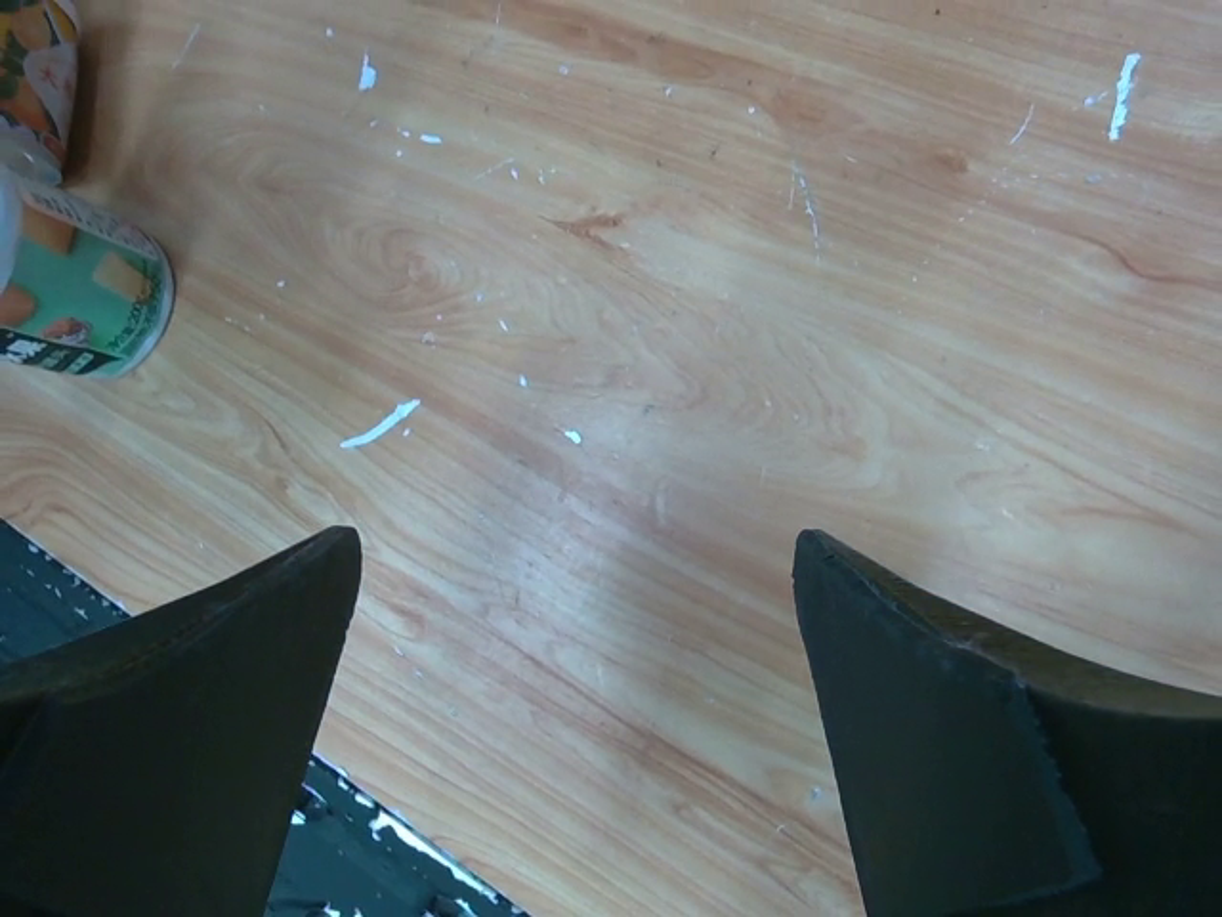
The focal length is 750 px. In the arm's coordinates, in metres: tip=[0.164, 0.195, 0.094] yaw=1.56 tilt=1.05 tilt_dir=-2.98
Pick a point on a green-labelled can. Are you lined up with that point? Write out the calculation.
Green-labelled can: pixel (86, 300)
Where the gripper would land if lowered vertically: (659, 559)
Gap right in the picture ≈ -0.198 m
Gap up in the picture ≈ 0.090 m
Picture right, in the arm's axes = (cos(yaw), sin(yaw)) = (cos(1.56), sin(1.56)) = (0.011, 1.000)
Picture up, in the arm's axes = (-sin(yaw), cos(yaw)) = (-1.000, 0.011)
Move = gap right × picture right + gap up × picture up = -0.198 × (0.011, 1.000) + 0.090 × (-1.000, 0.011) = (-0.092, -0.197) m
New position = tip + move = (0.164, 0.195) + (-0.092, -0.197) = (0.072, -0.002) m
Length of the move = √((-0.092)² + (-0.197)²) = 0.217 m
Lined up (within 0.02 m)? 0.217 ≥ 0.02, so no
